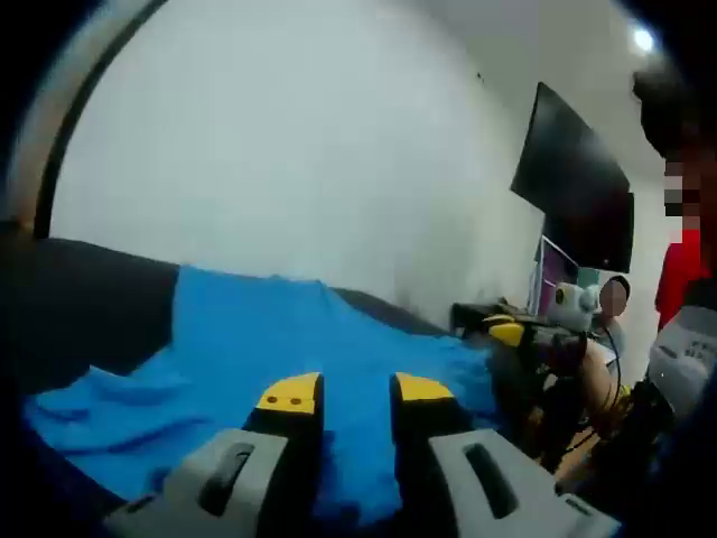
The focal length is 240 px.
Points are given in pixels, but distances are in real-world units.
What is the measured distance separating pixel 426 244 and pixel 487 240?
633 millimetres

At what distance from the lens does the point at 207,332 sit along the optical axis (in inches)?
10.13

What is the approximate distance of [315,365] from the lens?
27.9 centimetres

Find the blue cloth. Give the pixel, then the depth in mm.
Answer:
(279, 348), 297 mm

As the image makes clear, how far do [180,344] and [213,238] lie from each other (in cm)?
45.3

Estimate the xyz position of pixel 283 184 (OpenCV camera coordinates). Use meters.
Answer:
(-0.238, -0.253, 0.650)

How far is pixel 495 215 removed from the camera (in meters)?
1.401

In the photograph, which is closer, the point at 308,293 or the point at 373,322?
the point at 373,322

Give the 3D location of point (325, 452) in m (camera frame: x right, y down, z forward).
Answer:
(-0.030, 0.145, 0.145)

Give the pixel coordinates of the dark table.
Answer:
(66, 318)

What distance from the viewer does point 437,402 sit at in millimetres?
76

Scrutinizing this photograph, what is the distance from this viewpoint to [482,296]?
5.038 feet

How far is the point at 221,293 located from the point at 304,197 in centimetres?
40.9

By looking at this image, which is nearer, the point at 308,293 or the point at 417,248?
the point at 308,293

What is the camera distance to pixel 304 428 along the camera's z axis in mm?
64

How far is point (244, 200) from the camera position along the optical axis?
59.4cm

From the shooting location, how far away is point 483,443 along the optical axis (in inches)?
1.86

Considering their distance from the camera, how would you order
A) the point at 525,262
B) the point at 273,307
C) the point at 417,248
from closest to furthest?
the point at 273,307 → the point at 417,248 → the point at 525,262

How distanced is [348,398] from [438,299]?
1077 millimetres
